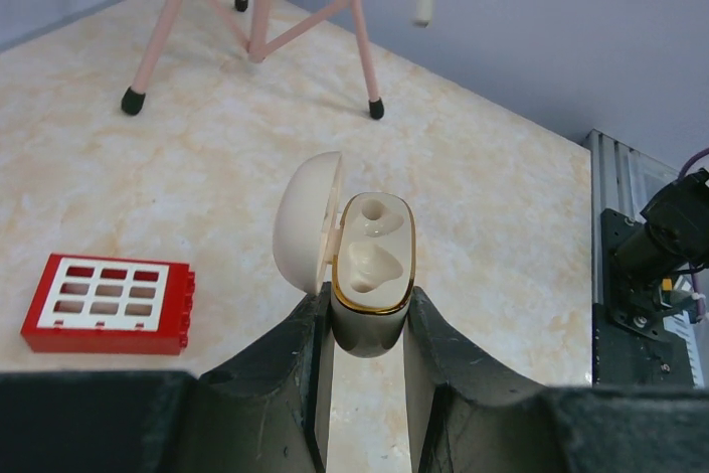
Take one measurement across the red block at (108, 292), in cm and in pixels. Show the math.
Physical span ≈ 6.7 cm
Endpoints: (104, 352), (111, 259)
Span in pixels = √((111 − 104)² + (352 − 259)²) = 93 px
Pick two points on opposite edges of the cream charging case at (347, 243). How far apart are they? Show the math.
Physical span ≈ 4.8 cm
Endpoints: (293, 177), (406, 314)
Span in pixels = √((406 − 293)² + (314 − 177)²) = 178 px
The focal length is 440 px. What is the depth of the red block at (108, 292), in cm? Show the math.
Distance from the camera = focal length × physical span ÷ span in pixels = 440 × 6.7 ÷ 93 = 31.7 cm
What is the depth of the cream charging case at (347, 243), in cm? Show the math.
Distance from the camera = focal length × physical span ÷ span in pixels = 440 × 4.8 ÷ 178 = 11.9 cm
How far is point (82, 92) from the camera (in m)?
0.46
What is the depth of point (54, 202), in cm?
37.5
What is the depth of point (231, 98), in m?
0.53
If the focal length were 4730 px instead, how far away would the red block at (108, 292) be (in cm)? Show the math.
Distance from the camera = focal length × physical span ÷ span in pixels = 4730 × 6.7 ÷ 93 = 340.8 cm
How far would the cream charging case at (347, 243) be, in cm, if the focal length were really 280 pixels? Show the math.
Distance from the camera = focal length × physical span ÷ span in pixels = 280 × 4.8 ÷ 178 = 7.6 cm
